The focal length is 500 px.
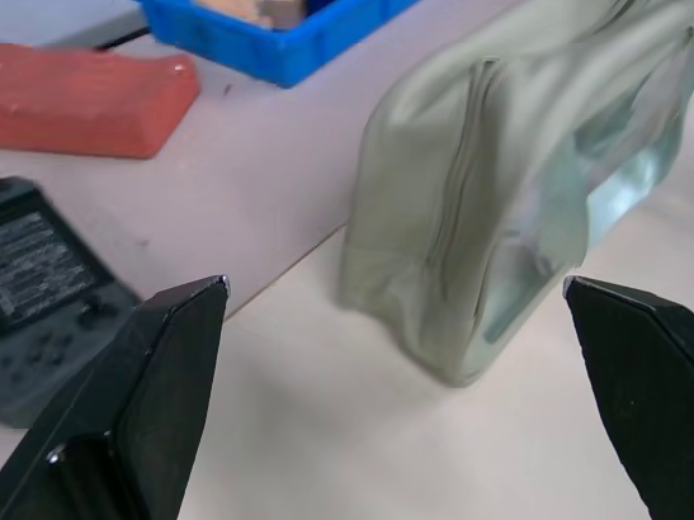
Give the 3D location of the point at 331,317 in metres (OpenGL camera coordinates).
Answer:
(-0.010, -0.036, -0.313)

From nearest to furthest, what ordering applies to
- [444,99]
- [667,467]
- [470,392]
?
1. [667,467]
2. [444,99]
3. [470,392]

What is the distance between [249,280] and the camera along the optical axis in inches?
13.31

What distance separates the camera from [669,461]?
0.070 metres

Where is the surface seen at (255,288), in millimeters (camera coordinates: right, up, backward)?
(-61, -19, -333)

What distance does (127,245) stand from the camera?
0.371 meters

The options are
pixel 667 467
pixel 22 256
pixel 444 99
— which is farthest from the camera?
pixel 22 256

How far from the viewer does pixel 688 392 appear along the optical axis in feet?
0.221

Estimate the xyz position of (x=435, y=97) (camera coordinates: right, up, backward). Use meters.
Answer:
(0.036, 0.066, -0.204)

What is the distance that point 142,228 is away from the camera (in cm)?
38.1

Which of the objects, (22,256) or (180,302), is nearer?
(180,302)

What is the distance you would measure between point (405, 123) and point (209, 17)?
14.57 inches

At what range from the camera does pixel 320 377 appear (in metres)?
0.285

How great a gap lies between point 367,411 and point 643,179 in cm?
22.7

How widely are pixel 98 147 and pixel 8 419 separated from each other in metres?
0.256

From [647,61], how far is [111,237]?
0.357 metres

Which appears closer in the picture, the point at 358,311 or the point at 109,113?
the point at 358,311

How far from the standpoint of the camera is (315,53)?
0.501 meters

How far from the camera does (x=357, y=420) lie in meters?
0.266

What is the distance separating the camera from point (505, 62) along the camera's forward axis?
0.190 meters

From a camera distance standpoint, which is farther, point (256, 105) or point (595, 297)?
point (256, 105)

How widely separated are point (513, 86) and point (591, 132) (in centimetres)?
6.9

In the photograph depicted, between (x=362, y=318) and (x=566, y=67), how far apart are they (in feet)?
0.587
